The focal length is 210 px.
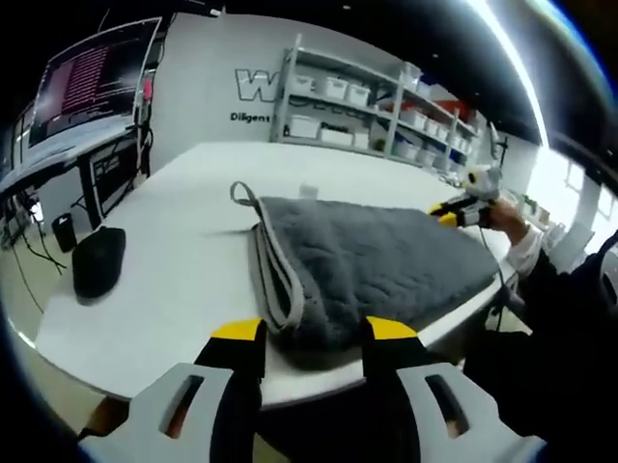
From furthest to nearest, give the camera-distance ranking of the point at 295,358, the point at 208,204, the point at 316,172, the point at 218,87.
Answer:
the point at 218,87, the point at 316,172, the point at 208,204, the point at 295,358

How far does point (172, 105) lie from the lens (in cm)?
191.3

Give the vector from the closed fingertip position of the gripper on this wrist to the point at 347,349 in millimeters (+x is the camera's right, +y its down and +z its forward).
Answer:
(27, 33, 0)

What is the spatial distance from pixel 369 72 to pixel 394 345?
300.1 cm

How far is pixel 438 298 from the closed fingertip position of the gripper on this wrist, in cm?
12.8

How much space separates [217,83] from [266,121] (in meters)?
0.981

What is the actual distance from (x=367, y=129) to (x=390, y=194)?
3.034m

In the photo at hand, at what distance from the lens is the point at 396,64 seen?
2271mm

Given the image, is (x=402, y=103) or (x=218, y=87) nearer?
(x=218, y=87)

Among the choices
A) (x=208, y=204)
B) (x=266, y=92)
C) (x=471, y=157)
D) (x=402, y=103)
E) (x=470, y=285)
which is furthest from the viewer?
(x=471, y=157)

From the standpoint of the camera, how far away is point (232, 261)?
0.193m

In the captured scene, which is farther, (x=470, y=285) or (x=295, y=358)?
(x=470, y=285)

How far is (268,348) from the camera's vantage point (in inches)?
4.68

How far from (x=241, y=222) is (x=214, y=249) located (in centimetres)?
6.9

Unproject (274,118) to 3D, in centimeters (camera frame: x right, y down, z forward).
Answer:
(-55.8, -164.4, 264.5)

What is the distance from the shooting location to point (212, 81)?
6.682 ft

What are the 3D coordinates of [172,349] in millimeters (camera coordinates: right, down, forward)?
(-96, 82, 97)

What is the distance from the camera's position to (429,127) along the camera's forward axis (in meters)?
2.781

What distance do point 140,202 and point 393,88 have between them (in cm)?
344.9

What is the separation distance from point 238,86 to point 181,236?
9.956 feet

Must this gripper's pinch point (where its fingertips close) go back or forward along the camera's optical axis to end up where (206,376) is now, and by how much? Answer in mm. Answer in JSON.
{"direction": "back", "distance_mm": 72}

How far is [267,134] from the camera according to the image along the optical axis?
2.774 meters

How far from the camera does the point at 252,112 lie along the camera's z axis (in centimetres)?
252.8

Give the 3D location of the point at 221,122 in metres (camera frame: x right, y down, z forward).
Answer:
(-1.308, -1.541, 2.437)

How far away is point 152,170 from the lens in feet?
7.279

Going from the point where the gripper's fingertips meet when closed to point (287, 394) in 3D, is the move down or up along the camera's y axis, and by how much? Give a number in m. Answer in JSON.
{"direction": "down", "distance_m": 0.046}

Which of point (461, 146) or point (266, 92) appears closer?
point (266, 92)
